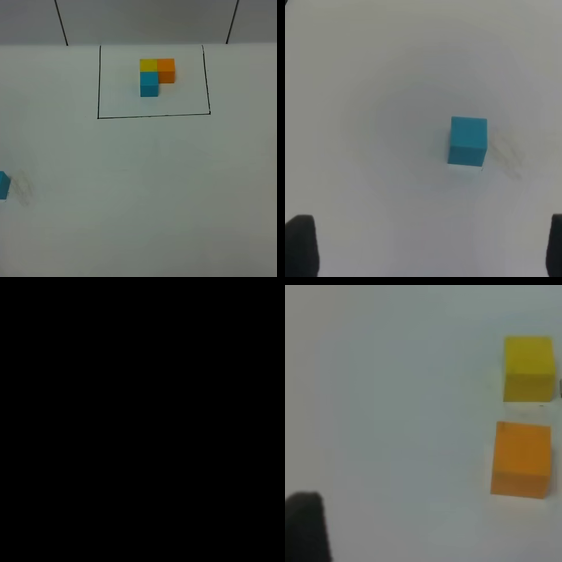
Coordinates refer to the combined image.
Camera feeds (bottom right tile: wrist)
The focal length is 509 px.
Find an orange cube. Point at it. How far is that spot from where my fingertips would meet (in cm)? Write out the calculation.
Where the fingertips would meet: pixel (500, 515), depth: about 12.0 cm
Orange cube: pixel (522, 460), depth: about 35.6 cm
Ahead = object depth - fingertip depth = 35.6 - 12.0 = 23.6 cm
Right of the fingertips: about 2.5 cm
Down from the fingertips: about 2.2 cm
Distance = sqrt(ahead^2 + right^2 + down^2) = sqrt(23.6^2 + 2.5^2 + 2.2^2) = 23.8 cm
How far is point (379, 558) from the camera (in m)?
0.344
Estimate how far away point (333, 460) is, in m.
0.392
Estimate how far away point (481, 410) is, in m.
0.423
